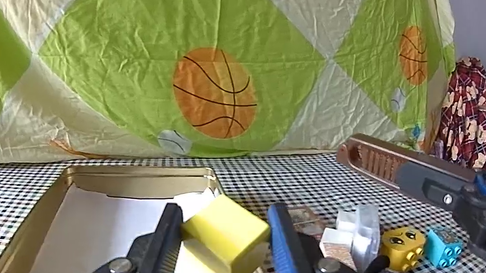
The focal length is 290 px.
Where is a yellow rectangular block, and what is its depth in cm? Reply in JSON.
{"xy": [228, 243], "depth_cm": 10.3}
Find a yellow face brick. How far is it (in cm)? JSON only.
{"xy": [400, 247], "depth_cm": 23.6}
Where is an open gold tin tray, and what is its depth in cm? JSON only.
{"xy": [11, 254], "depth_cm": 17.0}
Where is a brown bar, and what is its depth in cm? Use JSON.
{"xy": [372, 158], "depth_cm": 16.8}
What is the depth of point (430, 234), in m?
0.262
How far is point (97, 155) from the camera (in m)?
0.491
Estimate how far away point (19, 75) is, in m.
0.393
